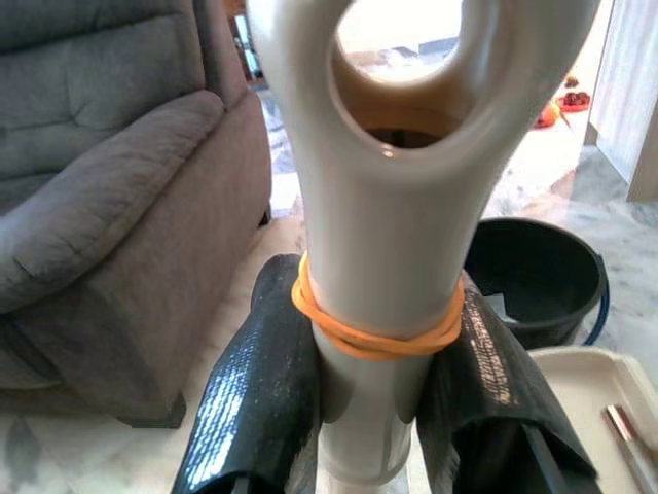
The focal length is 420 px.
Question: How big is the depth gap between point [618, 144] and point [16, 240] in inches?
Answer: Approx. 24.8 inches.

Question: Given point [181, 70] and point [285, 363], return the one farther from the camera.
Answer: Point [181, 70].

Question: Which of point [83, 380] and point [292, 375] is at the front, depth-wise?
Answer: Point [292, 375].

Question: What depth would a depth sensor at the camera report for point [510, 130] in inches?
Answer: Approx. 2.2 inches.

